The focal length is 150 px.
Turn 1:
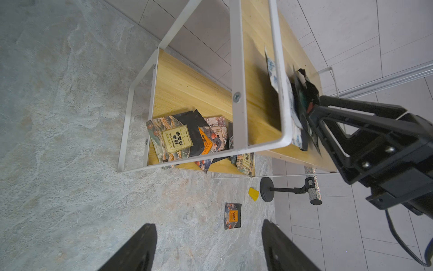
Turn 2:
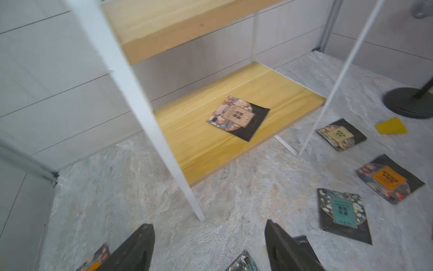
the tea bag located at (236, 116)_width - 83 millimetres
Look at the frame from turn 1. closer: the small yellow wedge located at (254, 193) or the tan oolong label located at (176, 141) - the tan oolong label
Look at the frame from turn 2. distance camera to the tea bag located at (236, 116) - 267 millimetres
